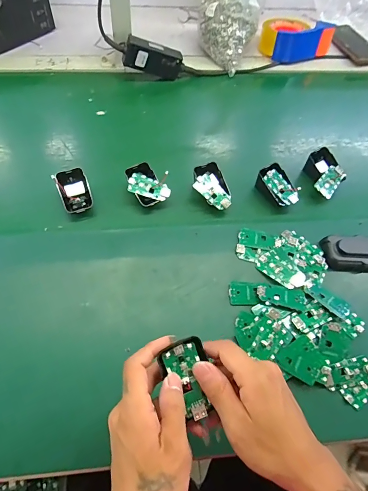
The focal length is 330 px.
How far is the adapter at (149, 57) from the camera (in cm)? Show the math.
Edge pixels: (124, 49), (181, 68)
Physical span: about 12.2 cm
Span in the image = sqrt((181 - 124)^2 + (68 - 49)^2) = 60 px
Depth = focal length * physical span / span in the image = 330 * 12.2 / 60 = 67.1 cm
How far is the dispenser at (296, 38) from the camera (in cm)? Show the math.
Edge pixels: (259, 37), (330, 47)
Physical span: about 16.4 cm
Span in the image = sqrt((330 - 259)^2 + (47 - 37)^2) = 72 px
Depth = focal length * physical span / span in the image = 330 * 16.4 / 72 = 75.2 cm
